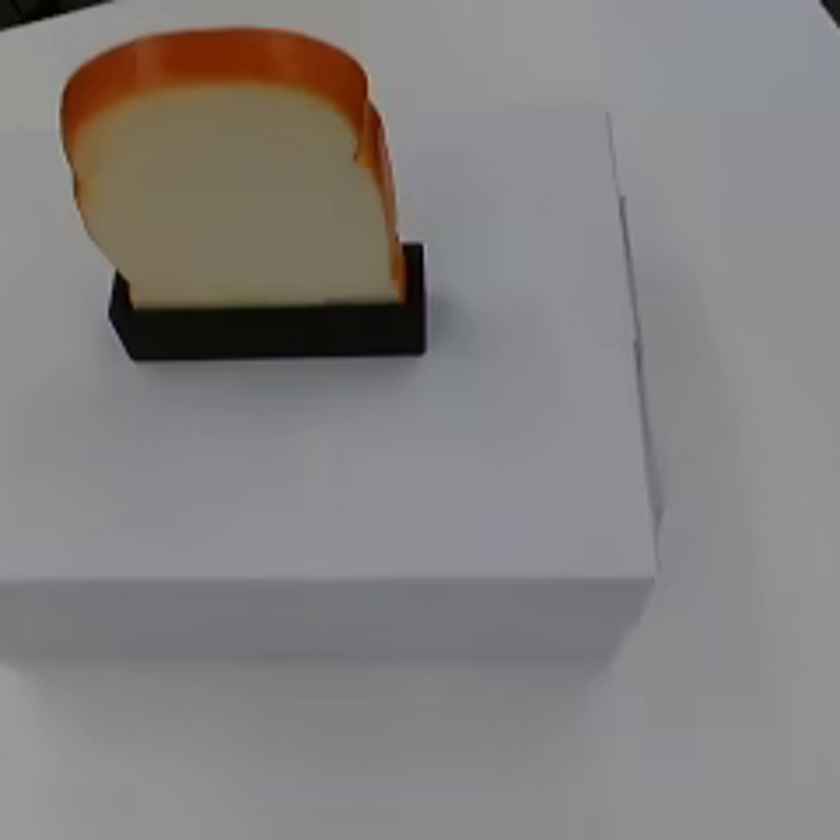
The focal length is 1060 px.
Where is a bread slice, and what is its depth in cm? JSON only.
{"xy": [225, 148], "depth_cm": 33.0}
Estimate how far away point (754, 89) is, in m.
0.606
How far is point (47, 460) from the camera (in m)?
0.410
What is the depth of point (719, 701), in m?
0.450
